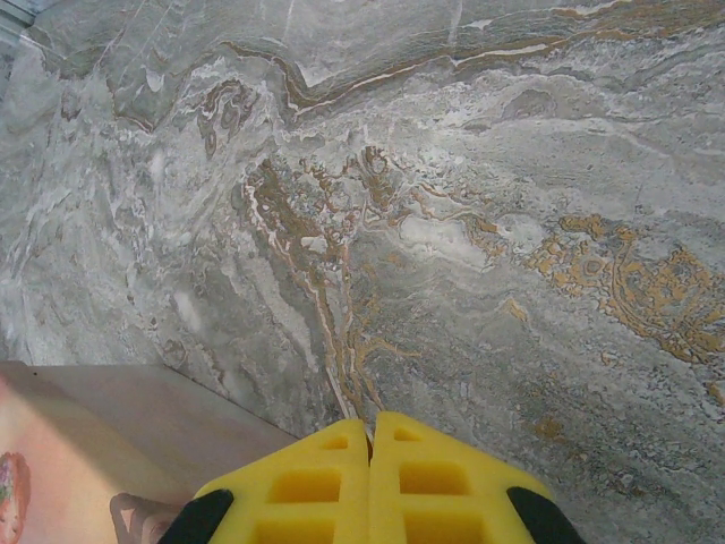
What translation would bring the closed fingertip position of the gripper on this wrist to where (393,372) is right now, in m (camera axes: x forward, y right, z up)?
(0.080, 0.011, -0.004)

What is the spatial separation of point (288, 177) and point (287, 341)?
82mm

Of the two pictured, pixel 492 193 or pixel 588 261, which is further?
pixel 492 193

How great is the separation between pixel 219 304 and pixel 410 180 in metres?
0.12

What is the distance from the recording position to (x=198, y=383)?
0.24 m

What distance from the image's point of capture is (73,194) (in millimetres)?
365

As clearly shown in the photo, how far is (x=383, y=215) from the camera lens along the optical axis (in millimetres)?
188

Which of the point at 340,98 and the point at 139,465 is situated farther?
the point at 340,98

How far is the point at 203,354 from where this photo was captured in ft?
0.78

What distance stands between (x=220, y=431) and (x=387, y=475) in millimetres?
136

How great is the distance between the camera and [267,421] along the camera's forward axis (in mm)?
205

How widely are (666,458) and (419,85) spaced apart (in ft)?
0.52

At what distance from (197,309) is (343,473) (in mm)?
200

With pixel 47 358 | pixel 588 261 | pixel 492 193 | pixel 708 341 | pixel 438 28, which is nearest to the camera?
pixel 708 341

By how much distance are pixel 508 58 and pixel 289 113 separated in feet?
0.37

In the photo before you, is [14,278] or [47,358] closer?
[47,358]

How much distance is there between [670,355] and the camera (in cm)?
12.5

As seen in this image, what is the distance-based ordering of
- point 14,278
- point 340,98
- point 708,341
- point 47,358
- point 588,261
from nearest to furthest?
point 708,341, point 588,261, point 340,98, point 47,358, point 14,278

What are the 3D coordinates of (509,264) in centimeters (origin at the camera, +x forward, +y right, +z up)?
(15.5, 5.1, 0.3)

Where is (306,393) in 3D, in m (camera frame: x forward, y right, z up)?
(0.195, -0.025, -0.054)

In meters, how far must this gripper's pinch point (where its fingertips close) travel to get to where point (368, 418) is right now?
0.09

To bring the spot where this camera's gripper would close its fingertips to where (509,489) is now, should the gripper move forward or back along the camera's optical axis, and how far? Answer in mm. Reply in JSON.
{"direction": "back", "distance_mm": 30}

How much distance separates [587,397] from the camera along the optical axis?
13.5 centimetres

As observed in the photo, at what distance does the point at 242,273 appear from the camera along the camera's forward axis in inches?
9.11

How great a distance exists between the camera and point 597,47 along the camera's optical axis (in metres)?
0.15

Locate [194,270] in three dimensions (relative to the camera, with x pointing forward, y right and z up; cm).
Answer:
(25.5, -9.8, 0.1)

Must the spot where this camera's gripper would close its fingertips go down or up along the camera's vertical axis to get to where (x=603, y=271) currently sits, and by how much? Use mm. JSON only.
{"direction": "up", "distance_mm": 36}
